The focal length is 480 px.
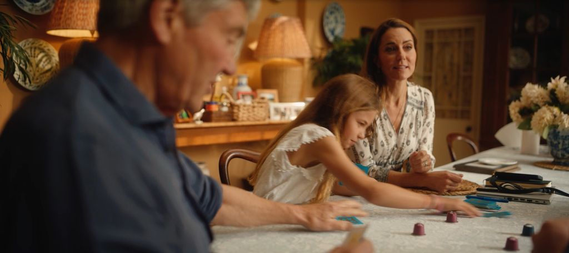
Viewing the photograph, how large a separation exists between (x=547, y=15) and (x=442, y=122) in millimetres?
1680

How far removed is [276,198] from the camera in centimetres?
162

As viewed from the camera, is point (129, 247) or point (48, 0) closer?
point (129, 247)

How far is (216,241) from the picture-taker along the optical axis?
116cm

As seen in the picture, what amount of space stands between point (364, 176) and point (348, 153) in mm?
723

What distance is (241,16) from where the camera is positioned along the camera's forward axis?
81cm

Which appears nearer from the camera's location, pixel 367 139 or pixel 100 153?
pixel 100 153

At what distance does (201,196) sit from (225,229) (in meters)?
0.19

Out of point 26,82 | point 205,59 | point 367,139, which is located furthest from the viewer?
point 26,82

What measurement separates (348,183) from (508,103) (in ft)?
14.5

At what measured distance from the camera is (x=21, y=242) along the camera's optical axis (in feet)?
2.11

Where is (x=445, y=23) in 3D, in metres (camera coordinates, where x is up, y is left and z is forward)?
(1.27, -1.98, 5.95)

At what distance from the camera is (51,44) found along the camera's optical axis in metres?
3.04

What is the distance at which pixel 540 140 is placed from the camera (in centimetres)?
433

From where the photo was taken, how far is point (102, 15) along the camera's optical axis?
0.73m

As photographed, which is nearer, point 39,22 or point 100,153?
point 100,153

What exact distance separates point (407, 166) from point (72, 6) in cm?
199

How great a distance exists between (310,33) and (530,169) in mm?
2907

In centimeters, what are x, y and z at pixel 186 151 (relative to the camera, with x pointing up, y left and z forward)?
(-19, 76, 379)

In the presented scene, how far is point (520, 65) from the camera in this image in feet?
17.4

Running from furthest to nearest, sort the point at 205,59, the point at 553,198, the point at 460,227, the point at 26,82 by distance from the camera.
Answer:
the point at 26,82, the point at 553,198, the point at 460,227, the point at 205,59

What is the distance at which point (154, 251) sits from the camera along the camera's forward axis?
672 millimetres

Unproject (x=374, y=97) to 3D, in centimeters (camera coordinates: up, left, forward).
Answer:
(11, -34, 183)
